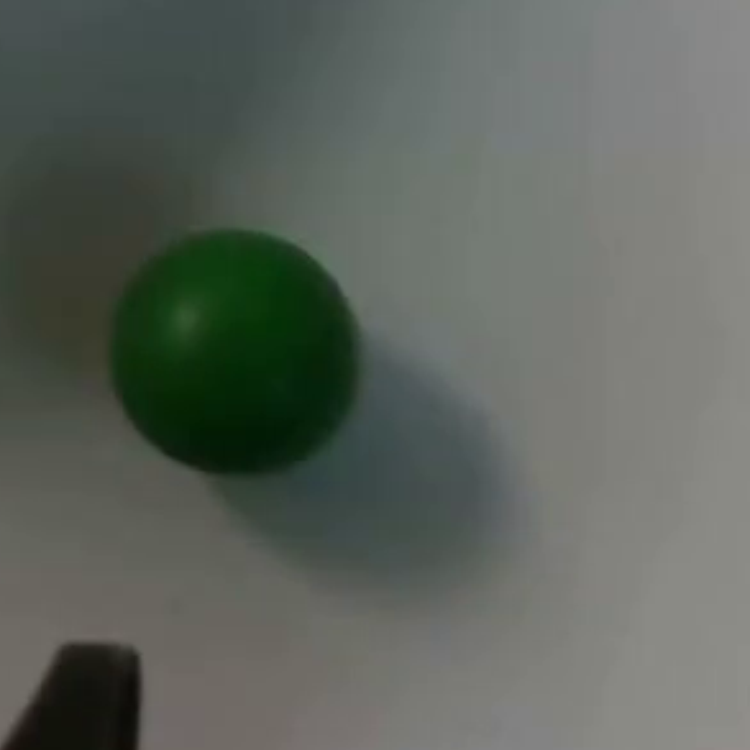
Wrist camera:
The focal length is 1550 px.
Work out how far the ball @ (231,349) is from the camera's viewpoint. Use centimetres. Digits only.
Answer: 24.9
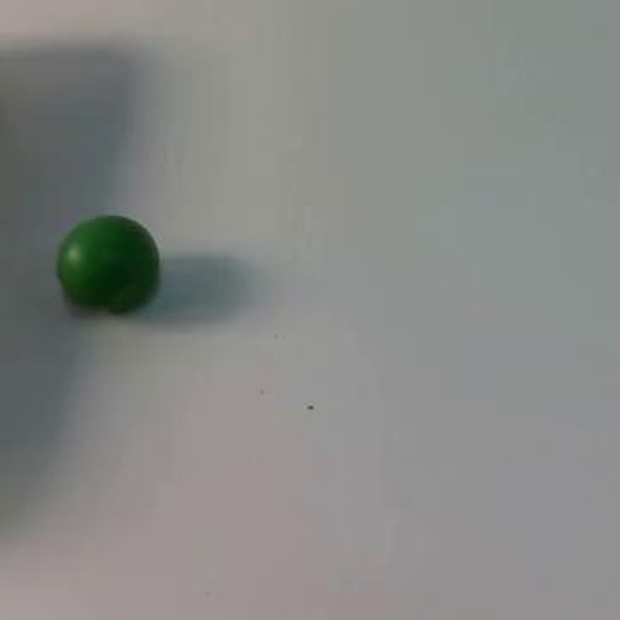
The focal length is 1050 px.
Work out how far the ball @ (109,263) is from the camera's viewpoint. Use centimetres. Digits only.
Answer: 45.8
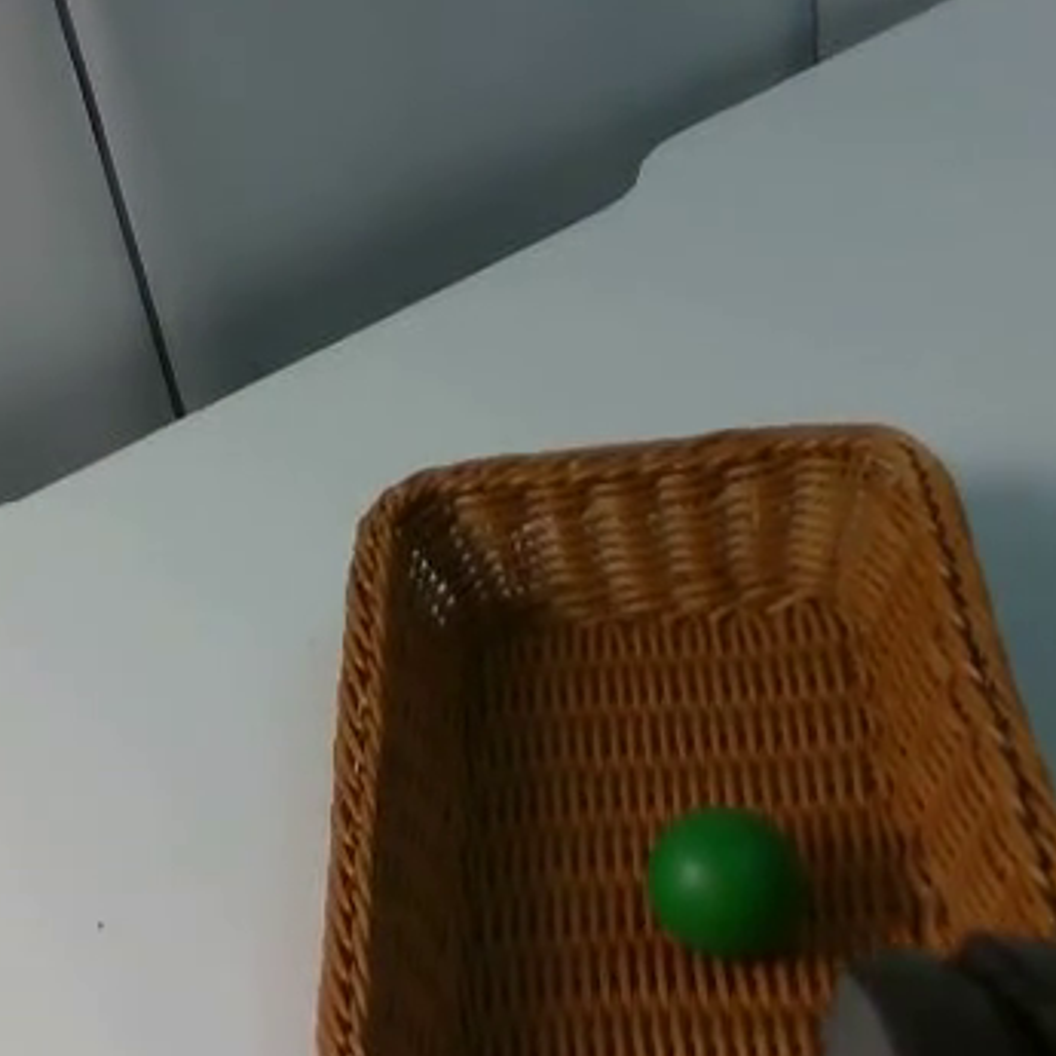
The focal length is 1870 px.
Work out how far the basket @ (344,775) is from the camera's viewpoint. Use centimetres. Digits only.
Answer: 57.1
